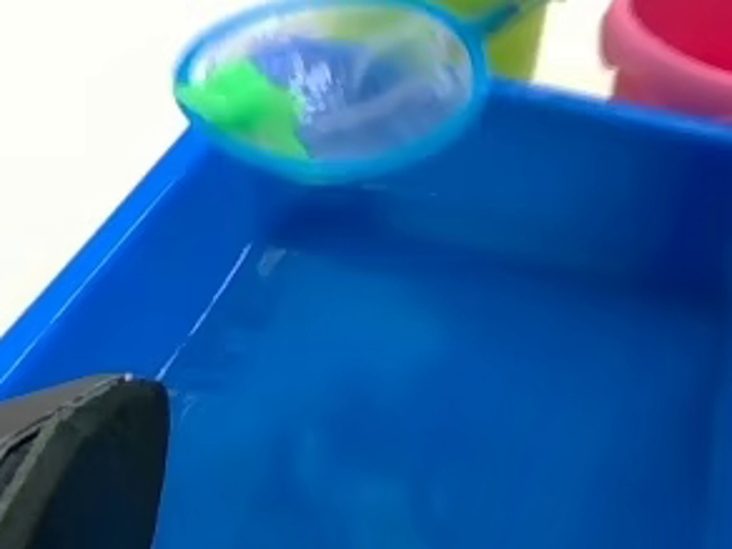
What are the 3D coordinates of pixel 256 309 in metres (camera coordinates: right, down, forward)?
(-0.035, 0.012, 0.331)

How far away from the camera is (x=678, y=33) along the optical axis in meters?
0.377

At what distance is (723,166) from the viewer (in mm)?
318

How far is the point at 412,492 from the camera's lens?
0.890 ft

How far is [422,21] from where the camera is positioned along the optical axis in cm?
27.0

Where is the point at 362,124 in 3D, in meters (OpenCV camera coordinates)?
(0.000, -0.037, 0.248)

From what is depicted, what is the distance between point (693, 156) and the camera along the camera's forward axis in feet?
1.049

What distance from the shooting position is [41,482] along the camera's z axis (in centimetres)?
6.9

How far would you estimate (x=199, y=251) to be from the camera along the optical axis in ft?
1.026

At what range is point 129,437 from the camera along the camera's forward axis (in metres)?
0.087

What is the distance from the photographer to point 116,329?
0.273 m

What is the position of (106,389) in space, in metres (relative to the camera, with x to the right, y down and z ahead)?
(-0.022, 0.010, 0.086)
